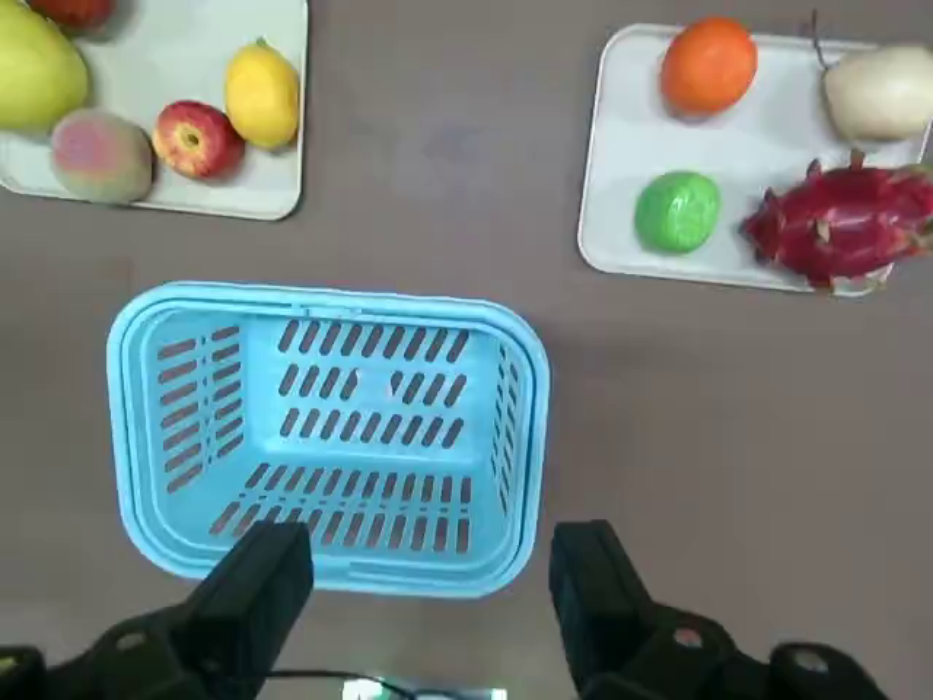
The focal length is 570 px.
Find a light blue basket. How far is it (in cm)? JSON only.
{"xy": [330, 438], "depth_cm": 60.3}
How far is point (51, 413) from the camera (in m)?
0.602
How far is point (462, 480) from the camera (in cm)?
57.9
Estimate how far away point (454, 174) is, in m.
0.539
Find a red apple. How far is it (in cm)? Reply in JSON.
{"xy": [198, 139], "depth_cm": 48.8}
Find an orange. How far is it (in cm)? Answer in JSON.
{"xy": [709, 66], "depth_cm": 45.0}
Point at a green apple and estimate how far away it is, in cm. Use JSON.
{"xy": [675, 209], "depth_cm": 47.8}
